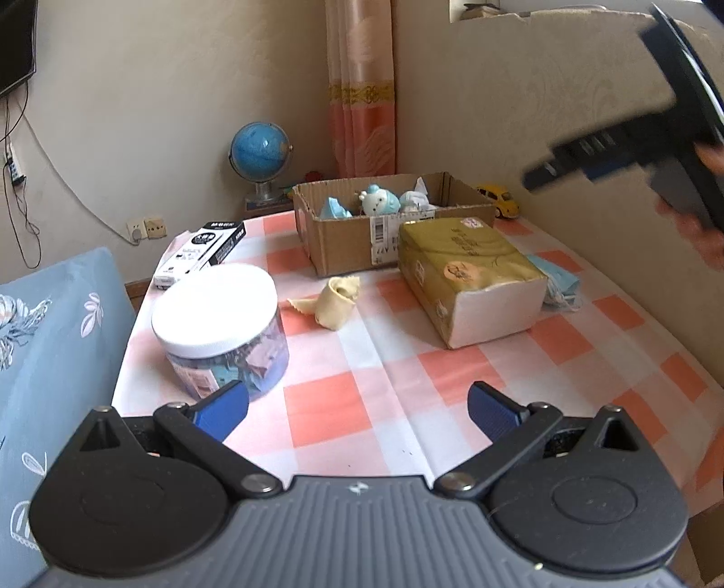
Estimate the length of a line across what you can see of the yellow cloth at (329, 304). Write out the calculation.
True size ≈ 3.8 cm
Edge pixels: (322, 289), (342, 327)
Apparent size = √((342 − 322)² + (327 − 289)²) = 43 px
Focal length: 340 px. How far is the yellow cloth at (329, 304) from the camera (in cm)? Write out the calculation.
Distance = focal length × true size ÷ apparent size = 340 × 3.8 ÷ 43 = 30.0 cm
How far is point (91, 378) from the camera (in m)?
0.567
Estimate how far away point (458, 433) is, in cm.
21.2
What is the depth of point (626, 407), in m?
0.204
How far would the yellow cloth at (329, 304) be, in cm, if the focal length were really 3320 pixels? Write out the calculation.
Distance = focal length × true size ÷ apparent size = 3320 × 3.8 ÷ 43 = 293.4 cm
